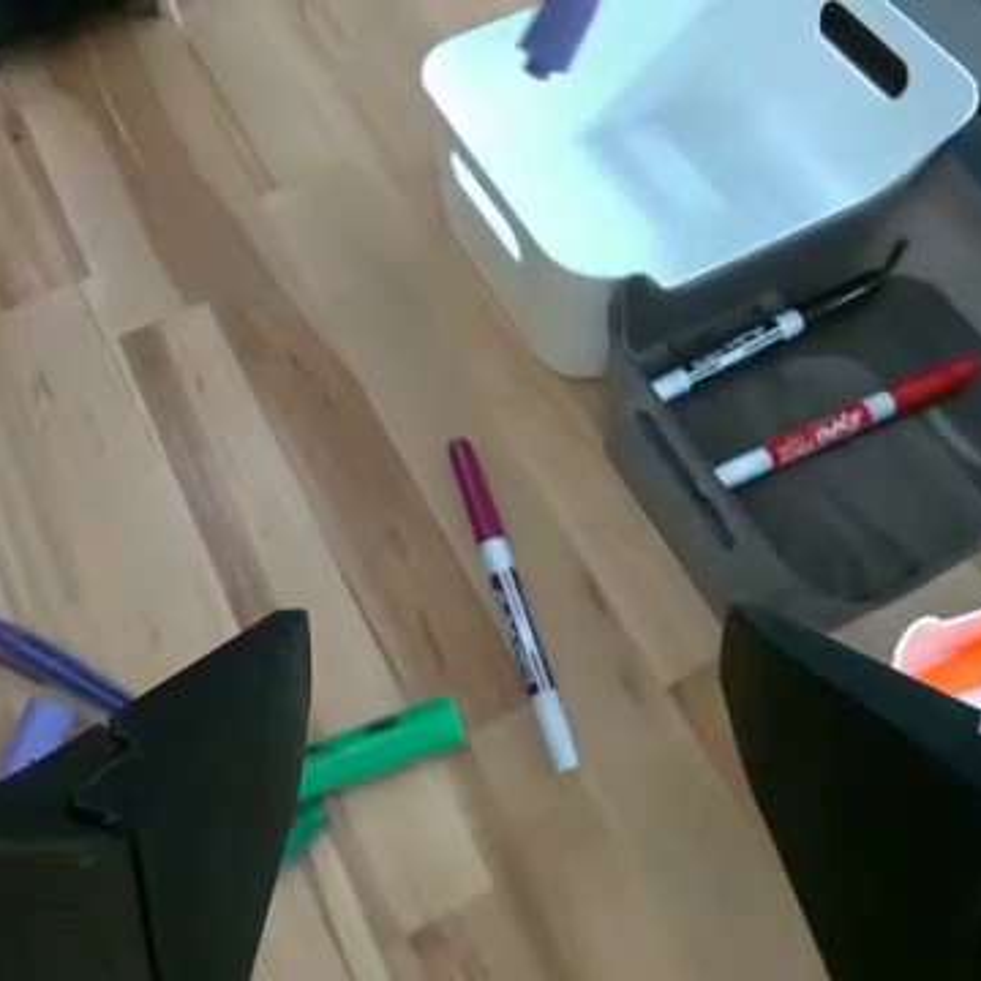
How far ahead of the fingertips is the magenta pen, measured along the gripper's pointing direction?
Approx. 20.9 cm
